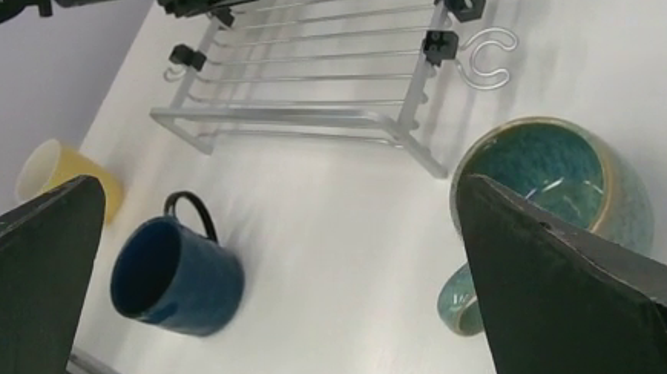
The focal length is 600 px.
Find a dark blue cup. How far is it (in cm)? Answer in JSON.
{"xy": [177, 282], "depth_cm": 48.2}
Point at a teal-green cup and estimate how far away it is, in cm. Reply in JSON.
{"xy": [548, 160], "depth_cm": 37.2}
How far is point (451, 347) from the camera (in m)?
0.404
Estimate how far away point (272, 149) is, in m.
0.617
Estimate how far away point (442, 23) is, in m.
0.468
